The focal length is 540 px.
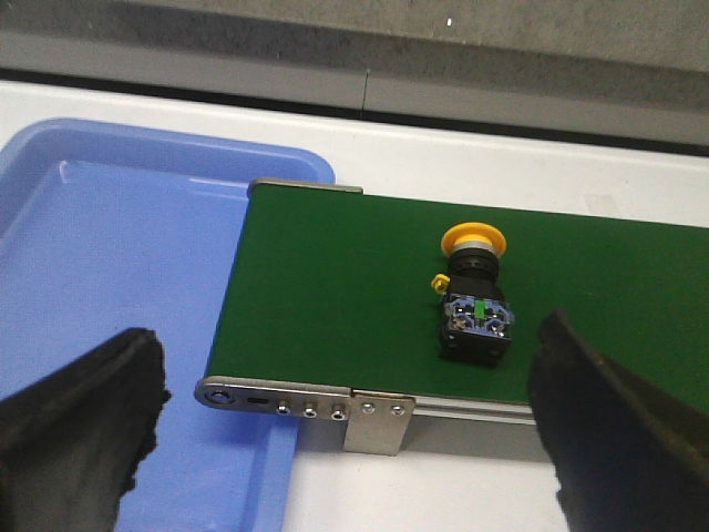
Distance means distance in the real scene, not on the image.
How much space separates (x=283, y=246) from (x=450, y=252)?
106 millimetres

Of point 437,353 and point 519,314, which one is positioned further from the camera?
point 519,314

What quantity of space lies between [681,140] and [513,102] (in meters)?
0.18

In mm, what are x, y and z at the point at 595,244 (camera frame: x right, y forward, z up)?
(162, 370, -2)

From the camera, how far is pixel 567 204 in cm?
49.5

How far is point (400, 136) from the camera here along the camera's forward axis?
0.54 metres

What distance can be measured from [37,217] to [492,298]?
0.35 m

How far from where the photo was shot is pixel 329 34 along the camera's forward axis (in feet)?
1.59

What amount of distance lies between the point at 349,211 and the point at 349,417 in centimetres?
13.9

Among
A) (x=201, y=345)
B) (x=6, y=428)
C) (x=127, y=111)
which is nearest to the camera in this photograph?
(x=6, y=428)

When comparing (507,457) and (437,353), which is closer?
(437,353)

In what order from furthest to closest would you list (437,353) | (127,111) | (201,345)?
(127,111)
(201,345)
(437,353)

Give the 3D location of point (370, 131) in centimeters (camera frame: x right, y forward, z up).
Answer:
(1.5, 54.3, 11.0)

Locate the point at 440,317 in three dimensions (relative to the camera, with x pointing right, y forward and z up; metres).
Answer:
(0.049, 0.315, -0.044)

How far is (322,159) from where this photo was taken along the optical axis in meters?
0.47

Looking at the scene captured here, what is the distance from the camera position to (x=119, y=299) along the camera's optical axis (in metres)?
0.38

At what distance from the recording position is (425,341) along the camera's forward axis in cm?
30.7

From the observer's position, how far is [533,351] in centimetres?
31.0

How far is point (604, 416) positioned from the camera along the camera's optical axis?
0.270ft

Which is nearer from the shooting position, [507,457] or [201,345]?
[507,457]

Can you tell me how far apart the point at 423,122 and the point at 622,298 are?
0.28 metres

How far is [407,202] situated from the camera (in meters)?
0.38

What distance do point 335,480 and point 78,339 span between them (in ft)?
0.62
